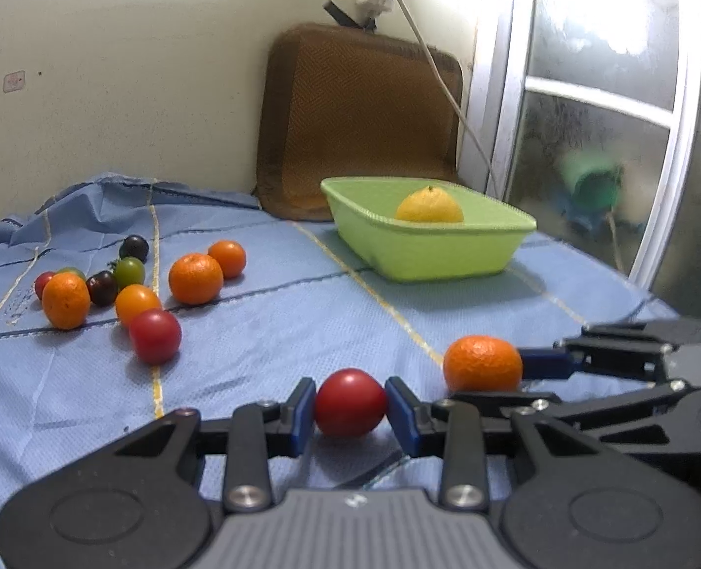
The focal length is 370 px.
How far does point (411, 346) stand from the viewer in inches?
8.81

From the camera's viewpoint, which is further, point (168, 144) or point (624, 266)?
point (624, 266)

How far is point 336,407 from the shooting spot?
5.33 inches

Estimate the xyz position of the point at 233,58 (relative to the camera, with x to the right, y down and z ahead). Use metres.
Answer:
(-0.159, -0.309, 0.413)

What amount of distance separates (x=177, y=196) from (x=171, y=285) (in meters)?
0.270

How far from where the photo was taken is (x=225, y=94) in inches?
17.09

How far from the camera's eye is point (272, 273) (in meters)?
0.296

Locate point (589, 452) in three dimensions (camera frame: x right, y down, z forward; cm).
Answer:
(5.7, 3.9, 6.7)

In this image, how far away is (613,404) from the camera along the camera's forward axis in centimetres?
10.8

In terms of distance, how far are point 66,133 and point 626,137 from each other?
821 mm

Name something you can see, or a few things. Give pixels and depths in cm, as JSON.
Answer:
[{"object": "red tomato", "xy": [350, 408], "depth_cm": 13.5}, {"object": "blue cloth", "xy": [297, 317], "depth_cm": 24.2}]

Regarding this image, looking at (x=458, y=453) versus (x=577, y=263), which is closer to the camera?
(x=458, y=453)

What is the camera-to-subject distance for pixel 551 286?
0.326 meters

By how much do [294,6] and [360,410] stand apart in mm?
533

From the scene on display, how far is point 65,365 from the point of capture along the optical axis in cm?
16.9

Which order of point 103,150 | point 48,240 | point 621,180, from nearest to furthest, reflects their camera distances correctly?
point 48,240
point 103,150
point 621,180

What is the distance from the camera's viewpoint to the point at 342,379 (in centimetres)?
14.1

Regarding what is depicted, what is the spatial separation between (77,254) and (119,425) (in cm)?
25.6
